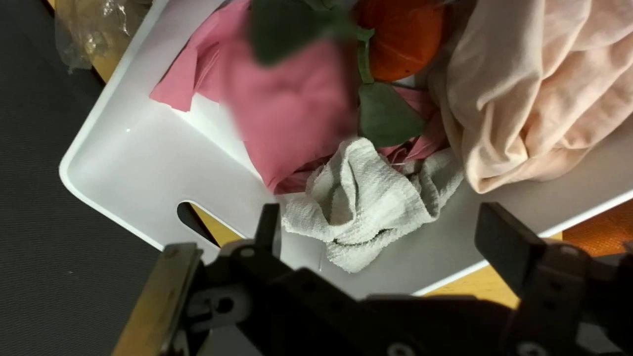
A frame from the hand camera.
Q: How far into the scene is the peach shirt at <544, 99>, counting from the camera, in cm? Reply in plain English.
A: The estimated depth of the peach shirt at <544, 99> from the camera is 22.6cm.
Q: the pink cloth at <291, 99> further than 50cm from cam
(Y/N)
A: N
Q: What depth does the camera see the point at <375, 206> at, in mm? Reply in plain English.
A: From the viewpoint of this photo, the point at <375, 206> is 318mm away.
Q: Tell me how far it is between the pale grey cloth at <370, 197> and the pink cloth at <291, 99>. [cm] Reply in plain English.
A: The real-world distance between the pale grey cloth at <370, 197> and the pink cloth at <291, 99> is approximately 13.2cm.
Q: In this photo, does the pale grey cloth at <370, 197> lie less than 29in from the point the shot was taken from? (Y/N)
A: Y
